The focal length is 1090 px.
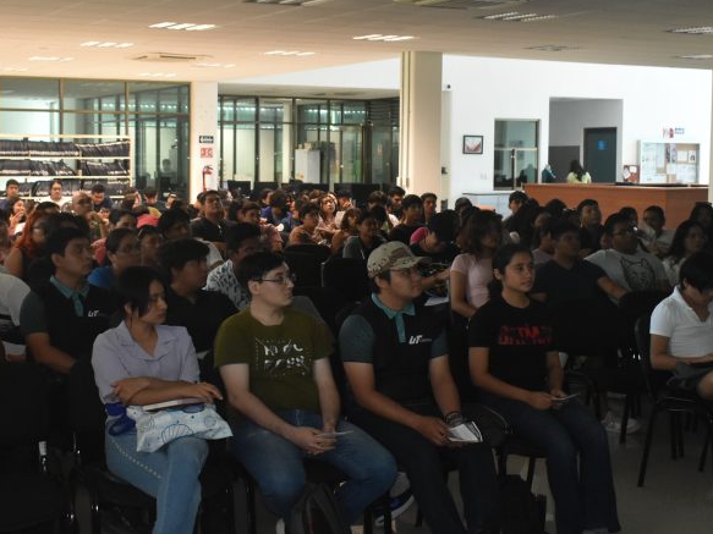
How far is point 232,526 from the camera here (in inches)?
169

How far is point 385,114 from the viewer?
30389mm

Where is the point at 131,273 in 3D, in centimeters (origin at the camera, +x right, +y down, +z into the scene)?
(-90, 2, 434)

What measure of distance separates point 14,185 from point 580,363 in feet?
35.5

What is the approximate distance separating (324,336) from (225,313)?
40.9 inches

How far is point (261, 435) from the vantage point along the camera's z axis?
14.7 feet

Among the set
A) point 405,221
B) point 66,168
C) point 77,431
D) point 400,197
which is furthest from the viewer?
point 66,168

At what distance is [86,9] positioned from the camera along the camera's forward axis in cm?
1209

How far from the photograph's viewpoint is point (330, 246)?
419 inches

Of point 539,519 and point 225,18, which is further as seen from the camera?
point 225,18

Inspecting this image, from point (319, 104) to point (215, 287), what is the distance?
24.3 m

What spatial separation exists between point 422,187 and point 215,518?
1269cm

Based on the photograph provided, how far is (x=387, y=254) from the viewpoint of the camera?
4847 mm

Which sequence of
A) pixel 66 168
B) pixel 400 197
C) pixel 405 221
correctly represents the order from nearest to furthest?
pixel 405 221 < pixel 400 197 < pixel 66 168

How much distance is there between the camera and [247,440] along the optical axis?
4.48 metres

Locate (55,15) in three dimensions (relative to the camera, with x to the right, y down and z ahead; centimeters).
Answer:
(-352, -294, 1262)

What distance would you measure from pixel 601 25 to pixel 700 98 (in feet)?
57.6

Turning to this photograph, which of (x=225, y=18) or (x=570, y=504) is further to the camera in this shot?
(x=225, y=18)

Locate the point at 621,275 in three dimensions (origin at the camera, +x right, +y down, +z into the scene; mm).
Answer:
(1860, 59, 7746)

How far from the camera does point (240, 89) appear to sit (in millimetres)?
27147

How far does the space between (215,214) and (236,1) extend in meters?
2.41

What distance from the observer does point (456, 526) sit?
457 cm

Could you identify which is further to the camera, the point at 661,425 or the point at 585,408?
the point at 661,425
